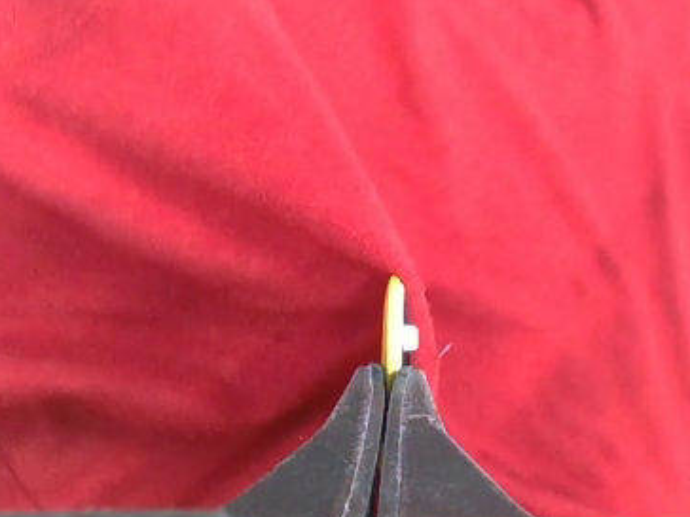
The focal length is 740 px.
**Question:** Distance of point (508,483) from the lens?
(a) 41.4 cm
(b) 27.4 cm
**Answer:** (b) 27.4 cm

**Question:** From the camera's point of view, is point (478,377) or point (196,436) farther away?
(a) point (478,377)
(b) point (196,436)
**Answer:** (a) point (478,377)

**Question:** Quick one: depth of point (54,190)?
(a) 39.4 cm
(b) 134.6 cm
(c) 72.8 cm
(d) 21.3 cm
**Answer:** (d) 21.3 cm

**Question:** Please report the distance between the lens and point (63,84).
(a) 22.0 cm
(b) 35.8 cm
**Answer:** (a) 22.0 cm

**Question:** Guess how far point (31,428) is from the lens.
(a) 43.2 cm
(b) 20.7 cm
**Answer:** (b) 20.7 cm

**Question:** What's the depth of point (86,199) in this frame?
(a) 6.5 cm
(b) 9.7 cm
(c) 14.5 cm
(d) 21.6 cm
**Answer:** (d) 21.6 cm

